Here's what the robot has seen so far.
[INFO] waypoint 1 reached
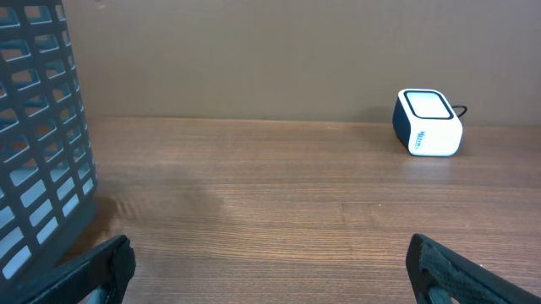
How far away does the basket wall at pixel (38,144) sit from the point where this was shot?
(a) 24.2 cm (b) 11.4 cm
a
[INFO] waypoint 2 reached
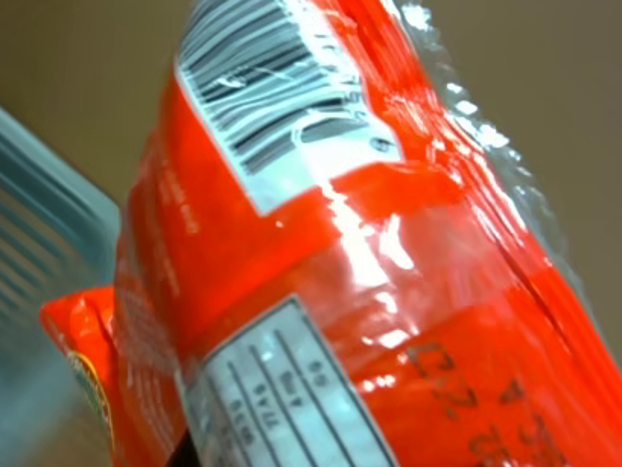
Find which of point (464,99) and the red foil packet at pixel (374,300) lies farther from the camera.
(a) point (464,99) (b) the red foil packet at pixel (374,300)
a
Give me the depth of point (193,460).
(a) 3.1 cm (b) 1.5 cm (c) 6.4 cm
c
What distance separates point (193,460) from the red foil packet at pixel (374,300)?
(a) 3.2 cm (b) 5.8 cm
a
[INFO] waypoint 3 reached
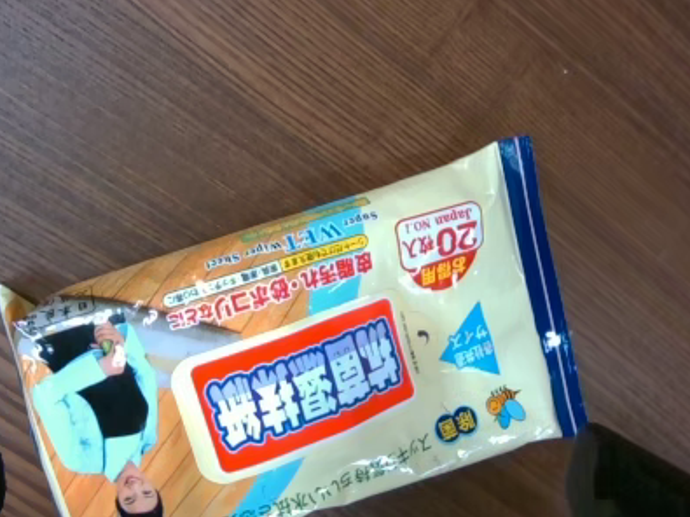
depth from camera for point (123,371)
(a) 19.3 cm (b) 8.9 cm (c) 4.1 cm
a
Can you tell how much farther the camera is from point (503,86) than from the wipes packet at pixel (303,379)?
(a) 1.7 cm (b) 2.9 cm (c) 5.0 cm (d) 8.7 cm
c
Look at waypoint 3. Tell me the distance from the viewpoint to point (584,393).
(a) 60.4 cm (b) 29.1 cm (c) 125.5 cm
b
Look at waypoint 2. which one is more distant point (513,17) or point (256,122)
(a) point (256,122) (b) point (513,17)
b
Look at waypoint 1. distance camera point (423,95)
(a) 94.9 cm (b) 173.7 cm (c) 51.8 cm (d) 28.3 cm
c
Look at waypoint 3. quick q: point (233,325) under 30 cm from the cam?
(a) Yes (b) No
a
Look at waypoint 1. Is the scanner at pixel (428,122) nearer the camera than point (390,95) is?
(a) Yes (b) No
a
